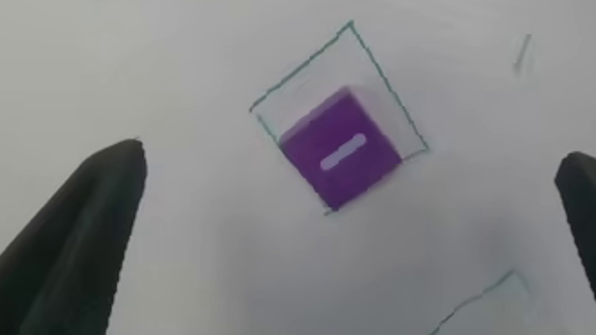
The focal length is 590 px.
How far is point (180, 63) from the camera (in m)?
0.20
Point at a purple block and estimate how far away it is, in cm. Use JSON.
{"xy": [339, 150], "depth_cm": 19.5}
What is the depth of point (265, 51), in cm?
19.8
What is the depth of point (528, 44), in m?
0.20
